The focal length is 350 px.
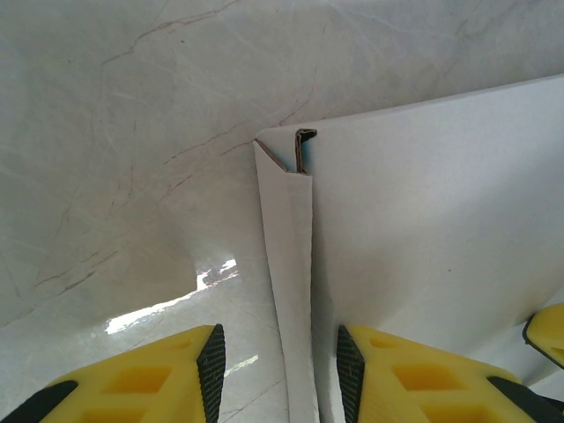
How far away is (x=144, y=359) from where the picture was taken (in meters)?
0.070

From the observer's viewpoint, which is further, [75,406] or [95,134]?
[95,134]

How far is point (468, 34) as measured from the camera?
111 mm

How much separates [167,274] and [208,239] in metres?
0.015

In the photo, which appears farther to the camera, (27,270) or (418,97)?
(418,97)

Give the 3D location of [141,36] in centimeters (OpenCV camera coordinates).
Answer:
(-3.0, -3.8, 7.5)

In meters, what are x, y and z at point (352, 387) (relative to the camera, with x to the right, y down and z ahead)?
(0.017, 0.039, 0.077)

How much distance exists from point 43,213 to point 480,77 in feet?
0.459

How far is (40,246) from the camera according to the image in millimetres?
82

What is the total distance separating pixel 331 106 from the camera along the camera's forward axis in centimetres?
10.0

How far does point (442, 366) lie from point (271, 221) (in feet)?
0.175

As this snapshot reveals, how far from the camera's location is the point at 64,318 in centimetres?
9.0

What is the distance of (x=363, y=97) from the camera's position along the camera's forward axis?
103 mm

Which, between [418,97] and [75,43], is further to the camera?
[418,97]

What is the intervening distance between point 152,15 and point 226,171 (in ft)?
0.130

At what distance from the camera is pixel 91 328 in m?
0.094

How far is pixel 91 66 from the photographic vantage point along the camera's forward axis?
73 mm
